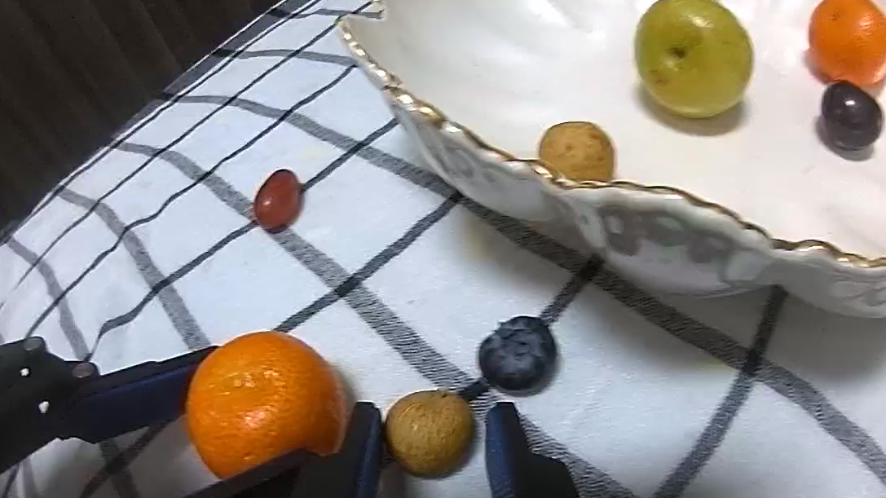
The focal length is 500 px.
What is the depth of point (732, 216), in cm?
6.9
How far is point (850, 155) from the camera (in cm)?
14.1
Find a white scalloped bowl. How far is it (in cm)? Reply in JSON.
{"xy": [506, 38], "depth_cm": 22.1}
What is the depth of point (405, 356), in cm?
15.1
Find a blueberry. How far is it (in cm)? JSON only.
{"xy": [515, 359], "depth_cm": 12.9}
